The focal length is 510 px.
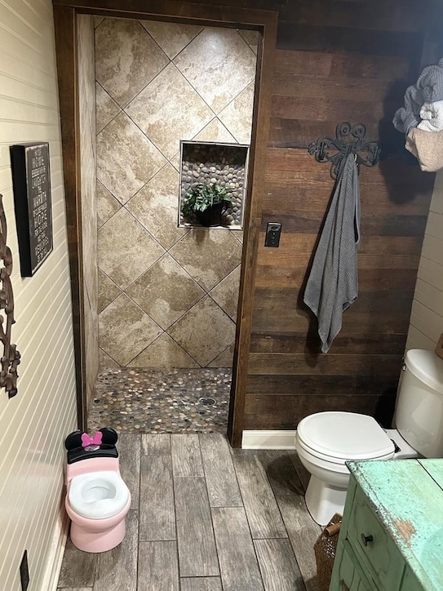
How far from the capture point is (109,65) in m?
3.16

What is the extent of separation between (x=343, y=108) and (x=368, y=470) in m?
1.69

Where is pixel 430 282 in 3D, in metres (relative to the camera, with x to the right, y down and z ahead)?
(1.05, -0.07, 2.59)

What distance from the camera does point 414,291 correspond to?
8.92 ft

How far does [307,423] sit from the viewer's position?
236 centimetres

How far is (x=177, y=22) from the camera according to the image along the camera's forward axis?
226cm

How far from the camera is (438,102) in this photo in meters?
2.12

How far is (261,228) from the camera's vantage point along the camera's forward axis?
100 inches

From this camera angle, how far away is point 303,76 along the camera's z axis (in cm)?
238

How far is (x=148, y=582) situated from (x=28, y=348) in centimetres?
108

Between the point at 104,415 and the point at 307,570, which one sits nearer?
the point at 307,570

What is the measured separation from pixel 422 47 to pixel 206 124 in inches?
54.2

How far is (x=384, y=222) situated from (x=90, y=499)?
1911 millimetres

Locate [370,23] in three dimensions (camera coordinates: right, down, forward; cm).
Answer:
(67, -122, 235)

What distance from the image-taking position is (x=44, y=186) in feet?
5.96

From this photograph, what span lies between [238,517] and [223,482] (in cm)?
26

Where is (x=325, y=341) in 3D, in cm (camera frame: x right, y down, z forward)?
(53, 24, 264)

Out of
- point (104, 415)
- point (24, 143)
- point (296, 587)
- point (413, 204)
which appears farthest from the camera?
point (104, 415)

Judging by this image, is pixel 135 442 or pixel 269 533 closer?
pixel 269 533

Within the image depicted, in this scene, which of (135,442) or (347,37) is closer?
(347,37)

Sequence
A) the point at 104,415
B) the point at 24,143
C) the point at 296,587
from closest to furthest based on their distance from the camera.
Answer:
the point at 24,143
the point at 296,587
the point at 104,415

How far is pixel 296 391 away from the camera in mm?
2839

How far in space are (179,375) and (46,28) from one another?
2407 mm
